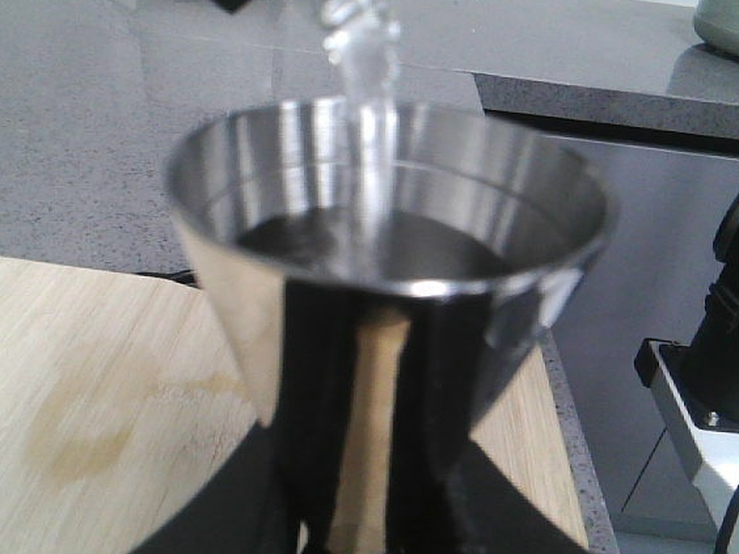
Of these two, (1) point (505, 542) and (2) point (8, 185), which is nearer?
(1) point (505, 542)

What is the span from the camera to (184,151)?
7.8 centimetres

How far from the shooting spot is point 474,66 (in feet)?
2.419

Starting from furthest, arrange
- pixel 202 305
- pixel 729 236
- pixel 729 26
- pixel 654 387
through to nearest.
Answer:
1. pixel 729 26
2. pixel 654 387
3. pixel 729 236
4. pixel 202 305

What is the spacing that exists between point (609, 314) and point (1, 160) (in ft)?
2.459

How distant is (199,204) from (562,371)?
0.267m

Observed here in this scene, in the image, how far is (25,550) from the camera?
0.197m

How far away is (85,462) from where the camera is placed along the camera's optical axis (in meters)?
0.223

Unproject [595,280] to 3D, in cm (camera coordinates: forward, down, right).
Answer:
(86.3, 0.5, 29.8)

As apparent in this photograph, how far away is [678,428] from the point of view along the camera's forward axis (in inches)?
16.86

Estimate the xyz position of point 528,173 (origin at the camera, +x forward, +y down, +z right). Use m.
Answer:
(0.091, -0.015, 0.022)

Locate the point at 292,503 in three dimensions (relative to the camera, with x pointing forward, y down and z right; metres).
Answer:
(0.078, 0.027, -0.009)

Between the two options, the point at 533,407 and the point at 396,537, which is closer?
the point at 396,537

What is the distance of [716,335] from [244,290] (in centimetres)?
40.6

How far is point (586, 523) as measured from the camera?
23.9cm

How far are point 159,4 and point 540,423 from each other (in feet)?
2.452

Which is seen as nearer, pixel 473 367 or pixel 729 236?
pixel 473 367

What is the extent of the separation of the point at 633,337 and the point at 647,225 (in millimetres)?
180

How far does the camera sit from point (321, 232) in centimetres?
9.5

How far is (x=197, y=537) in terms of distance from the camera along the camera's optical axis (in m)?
0.066

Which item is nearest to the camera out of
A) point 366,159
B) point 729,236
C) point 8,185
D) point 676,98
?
point 366,159

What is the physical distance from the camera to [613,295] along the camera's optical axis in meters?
0.874

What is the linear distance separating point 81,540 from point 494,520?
0.567 feet
